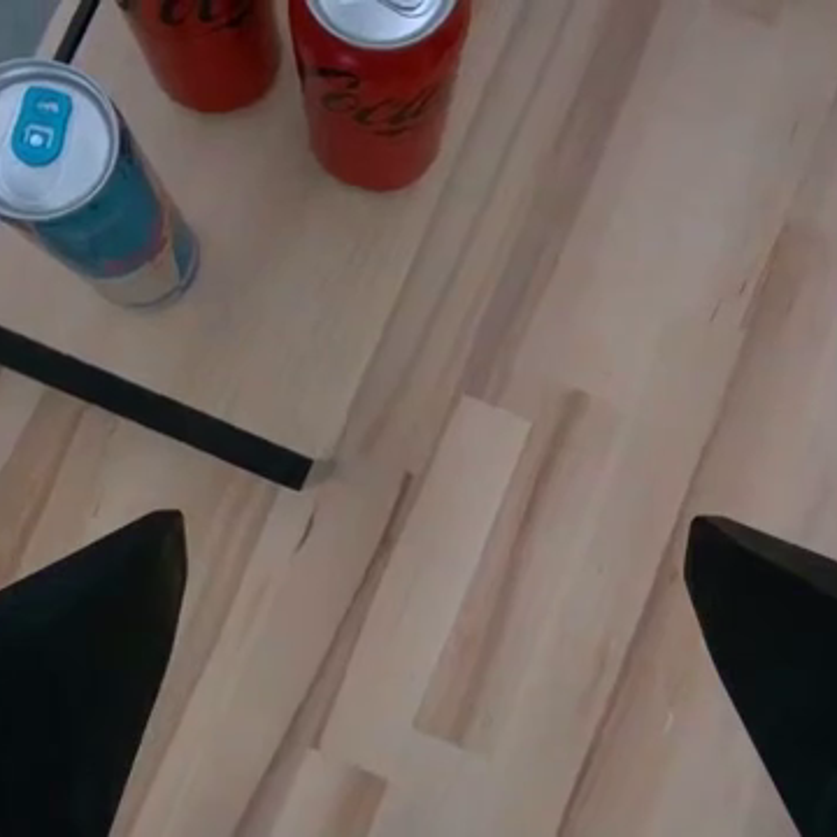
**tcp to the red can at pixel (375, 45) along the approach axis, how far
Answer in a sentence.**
The approach-axis offset between the TCP and the red can at pixel (375, 45) is 7.1 in.

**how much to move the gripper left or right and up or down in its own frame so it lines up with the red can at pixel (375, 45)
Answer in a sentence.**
The alignment correction needed for the red can at pixel (375, 45) in the end effector's frame is 0.6 in to the left and 3.5 in up.

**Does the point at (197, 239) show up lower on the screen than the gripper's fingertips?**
No.

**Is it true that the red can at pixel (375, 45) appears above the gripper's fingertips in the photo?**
Yes.

